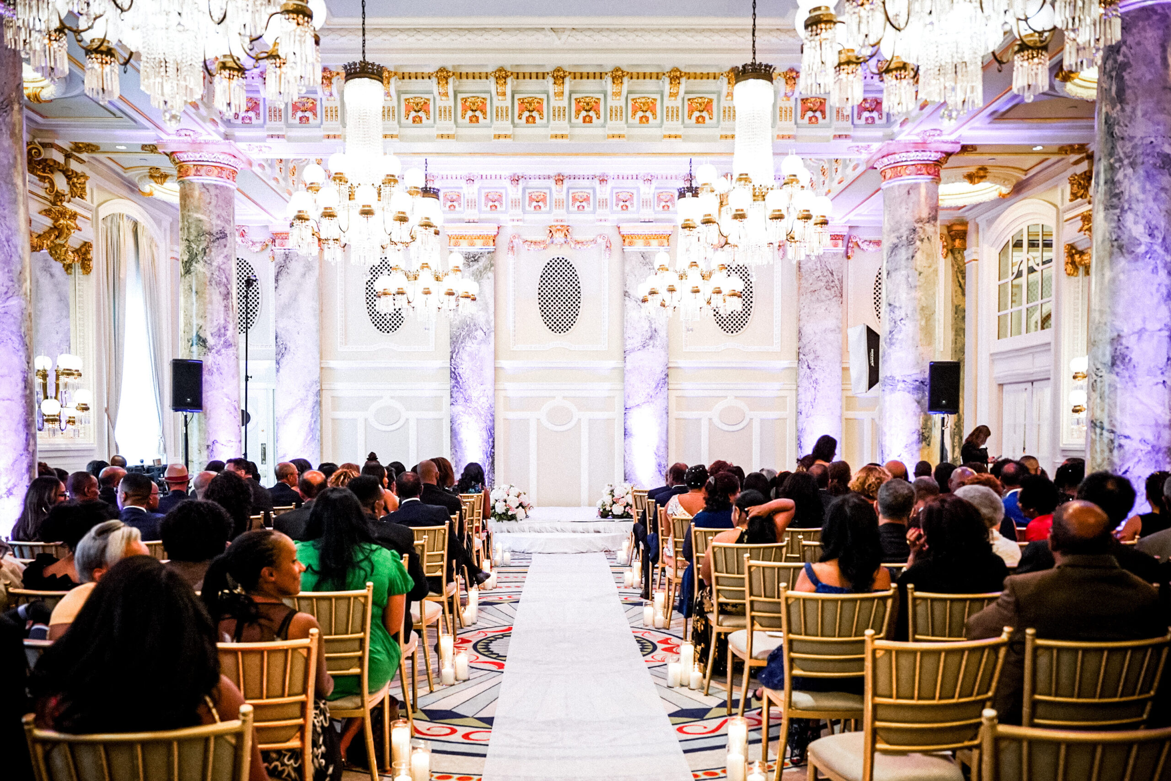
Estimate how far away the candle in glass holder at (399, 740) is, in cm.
371.5
